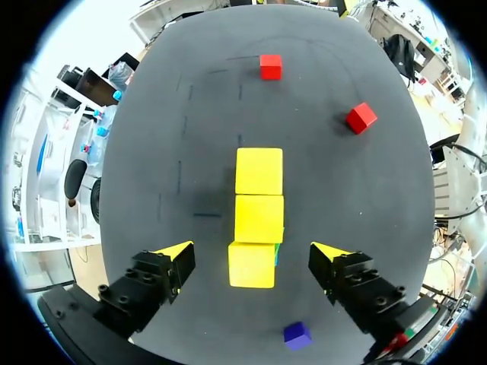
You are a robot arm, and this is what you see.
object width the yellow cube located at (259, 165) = 3.0 centimeters
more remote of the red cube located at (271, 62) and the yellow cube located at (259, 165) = the red cube
